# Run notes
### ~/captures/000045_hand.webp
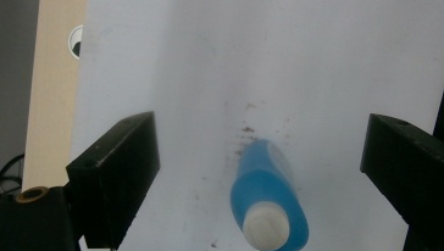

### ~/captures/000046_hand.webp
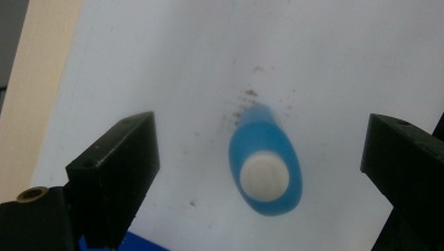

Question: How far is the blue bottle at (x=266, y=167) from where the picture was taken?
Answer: Maybe 16.9 cm.

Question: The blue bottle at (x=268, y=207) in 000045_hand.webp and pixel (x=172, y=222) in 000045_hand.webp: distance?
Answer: About 25.5 cm.

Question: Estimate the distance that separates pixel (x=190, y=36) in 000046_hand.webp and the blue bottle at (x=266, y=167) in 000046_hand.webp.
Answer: I'd say 24.6 cm.

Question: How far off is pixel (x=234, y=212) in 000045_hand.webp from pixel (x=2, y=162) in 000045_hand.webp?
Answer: I'd say 155.8 cm.

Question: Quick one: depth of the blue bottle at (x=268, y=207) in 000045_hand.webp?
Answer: 18.7 cm from the camera.

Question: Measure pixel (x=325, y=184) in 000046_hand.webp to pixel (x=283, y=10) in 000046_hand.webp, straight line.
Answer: Roughly 23.9 cm in a straight line.

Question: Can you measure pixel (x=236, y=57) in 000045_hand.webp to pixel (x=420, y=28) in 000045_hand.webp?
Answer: Estimated: 23.7 cm.

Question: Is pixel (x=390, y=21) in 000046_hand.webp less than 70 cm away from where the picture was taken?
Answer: yes

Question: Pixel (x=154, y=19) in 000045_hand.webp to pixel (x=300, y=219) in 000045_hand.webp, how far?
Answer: Roughly 32.0 cm.

